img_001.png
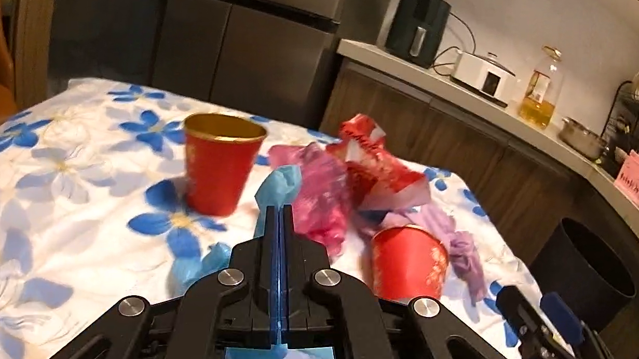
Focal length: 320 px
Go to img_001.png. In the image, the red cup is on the left.
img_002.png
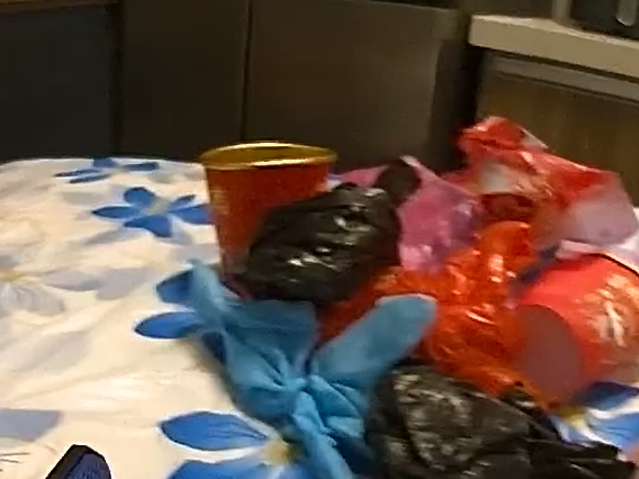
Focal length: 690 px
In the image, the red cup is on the right.
